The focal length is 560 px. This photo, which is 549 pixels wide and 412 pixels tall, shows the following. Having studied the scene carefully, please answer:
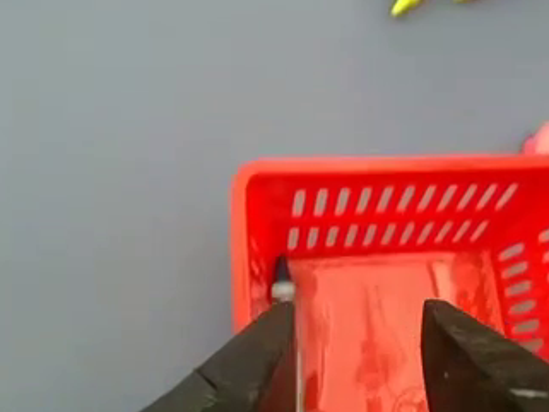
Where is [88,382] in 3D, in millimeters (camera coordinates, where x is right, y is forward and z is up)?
(-64, 193, -61)

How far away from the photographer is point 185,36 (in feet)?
0.799

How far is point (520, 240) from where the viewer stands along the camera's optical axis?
0.638 feet

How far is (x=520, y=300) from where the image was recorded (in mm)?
194

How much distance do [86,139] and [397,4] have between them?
145mm

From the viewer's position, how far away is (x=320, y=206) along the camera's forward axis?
0.183m

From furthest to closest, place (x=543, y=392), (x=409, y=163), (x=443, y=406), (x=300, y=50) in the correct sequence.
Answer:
1. (x=300, y=50)
2. (x=409, y=163)
3. (x=443, y=406)
4. (x=543, y=392)

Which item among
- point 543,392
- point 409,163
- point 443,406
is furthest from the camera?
point 409,163

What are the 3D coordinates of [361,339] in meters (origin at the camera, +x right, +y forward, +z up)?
(0.032, 0.201, -0.049)

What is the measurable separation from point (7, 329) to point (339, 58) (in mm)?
169

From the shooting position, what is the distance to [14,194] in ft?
0.709

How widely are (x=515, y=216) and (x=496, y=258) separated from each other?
0.023m

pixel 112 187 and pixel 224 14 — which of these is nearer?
pixel 112 187

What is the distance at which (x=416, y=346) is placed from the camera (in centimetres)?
20.1

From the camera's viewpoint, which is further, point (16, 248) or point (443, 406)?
point (16, 248)

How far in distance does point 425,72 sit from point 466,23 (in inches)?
1.38

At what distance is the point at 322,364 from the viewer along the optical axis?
19.7 centimetres

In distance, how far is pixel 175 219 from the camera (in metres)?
0.215

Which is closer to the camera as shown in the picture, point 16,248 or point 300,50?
point 16,248

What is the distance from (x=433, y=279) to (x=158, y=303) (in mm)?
104

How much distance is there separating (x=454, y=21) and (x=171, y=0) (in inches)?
5.00

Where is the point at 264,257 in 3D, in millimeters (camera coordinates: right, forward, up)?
(-3, 192, -18)

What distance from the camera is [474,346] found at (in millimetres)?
78
